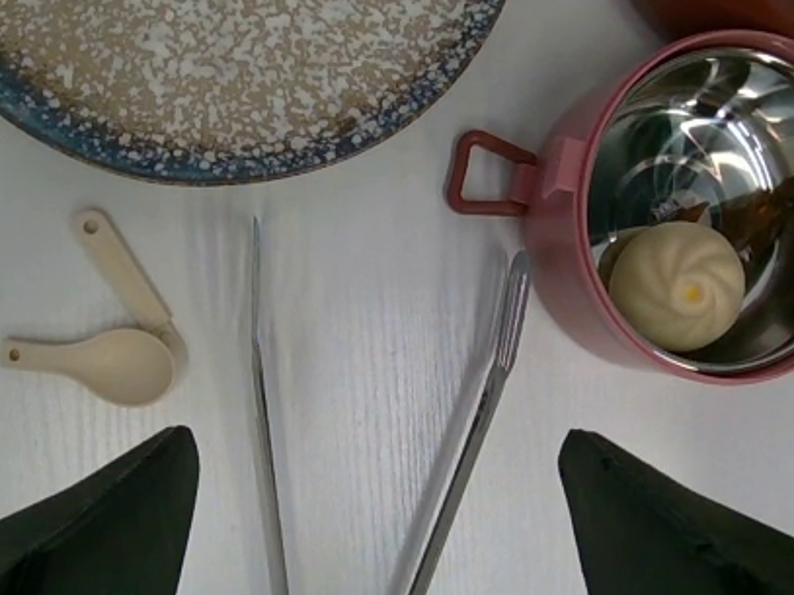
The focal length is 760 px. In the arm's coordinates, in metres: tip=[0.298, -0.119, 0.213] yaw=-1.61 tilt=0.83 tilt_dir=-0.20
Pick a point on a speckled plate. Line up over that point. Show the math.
Speckled plate: pixel (221, 34)
Where the gripper would land: (312, 375)
Gap right in the image ≈ -0.041 m
Gap up in the image ≈ 0.147 m
Image right, in the arm's axes = (cos(yaw), sin(yaw)) = (cos(-1.61), sin(-1.61)) = (-0.039, -0.999)
Image up, in the arm's axes = (-sin(yaw), cos(yaw)) = (0.999, -0.039)
Move = gap right × image right + gap up × image up = -0.041 × (-0.039, -0.999) + 0.147 × (0.999, -0.039) = (0.148, 0.035) m
Target = tip + move = (0.298, -0.119) + (0.148, 0.035) = (0.446, -0.084) m
Distance to move = √(0.148² + 0.035²) = 0.152 m
Lined up before the move (within 0.02 m)? 0.152 ≥ 0.02, so no
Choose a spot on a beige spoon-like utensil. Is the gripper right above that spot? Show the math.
Beige spoon-like utensil: pixel (125, 365)
Where the gripper would land: (312, 375)
Gap right in the image ≈ -0.080 m
Gap up in the image ≈ 0.005 m
Image right, in the arm's axes = (cos(yaw), sin(yaw)) = (cos(-1.61), sin(-1.61)) = (-0.039, -0.999)
Image up, in the arm's axes = (-sin(yaw), cos(yaw)) = (0.999, -0.039)
Move = gap right × image right + gap up × image up = -0.080 × (-0.039, -0.999) + 0.005 × (0.999, -0.039) = (0.008, 0.080) m
Target = tip + move = (0.298, -0.119) + (0.008, 0.080) = (0.306, -0.039) m
Distance to move = √(0.008² + 0.080²) = 0.080 m
Lined up (within 0.02 m)? 0.080 ≥ 0.02, so no
